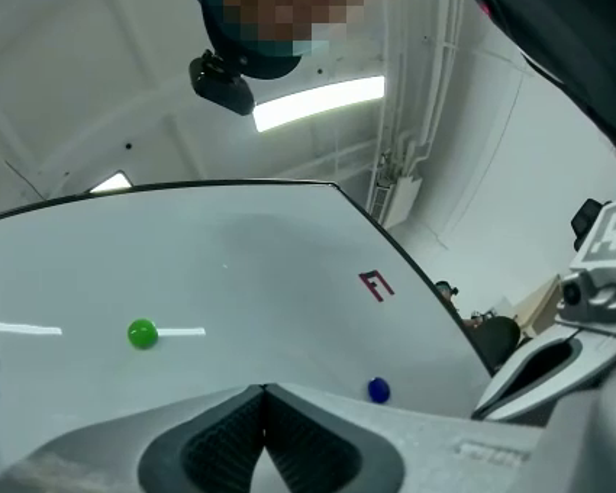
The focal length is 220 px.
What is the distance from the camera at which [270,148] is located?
7.620ft

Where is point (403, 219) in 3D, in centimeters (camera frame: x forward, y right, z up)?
(371.6, 161.4, 46.2)

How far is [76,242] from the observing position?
0.201m

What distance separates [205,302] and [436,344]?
342 mm

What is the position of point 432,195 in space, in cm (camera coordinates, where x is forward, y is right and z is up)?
(323.8, 189.1, 78.7)

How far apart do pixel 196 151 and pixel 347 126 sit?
176.4cm

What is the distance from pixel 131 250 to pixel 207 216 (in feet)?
0.441

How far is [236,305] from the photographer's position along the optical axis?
237mm

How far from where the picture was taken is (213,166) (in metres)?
2.136

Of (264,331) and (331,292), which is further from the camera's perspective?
(331,292)

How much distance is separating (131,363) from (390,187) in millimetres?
3235

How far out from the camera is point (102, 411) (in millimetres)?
102

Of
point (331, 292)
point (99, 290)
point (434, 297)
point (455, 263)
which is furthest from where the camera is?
point (455, 263)

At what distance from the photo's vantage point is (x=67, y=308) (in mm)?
143

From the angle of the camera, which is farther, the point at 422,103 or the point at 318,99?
the point at 422,103

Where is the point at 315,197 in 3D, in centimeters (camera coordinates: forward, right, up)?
(50.1, 1.8, 11.0)

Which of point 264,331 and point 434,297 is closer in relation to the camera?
point 264,331

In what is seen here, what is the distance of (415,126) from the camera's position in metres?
2.432

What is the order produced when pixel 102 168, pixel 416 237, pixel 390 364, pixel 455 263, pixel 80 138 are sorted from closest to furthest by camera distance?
pixel 390 364 < pixel 80 138 < pixel 102 168 < pixel 455 263 < pixel 416 237

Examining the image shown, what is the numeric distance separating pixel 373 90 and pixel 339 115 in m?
0.859

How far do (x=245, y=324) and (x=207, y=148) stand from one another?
7.415ft

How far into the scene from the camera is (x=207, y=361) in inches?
7.02

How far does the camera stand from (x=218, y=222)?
0.330m
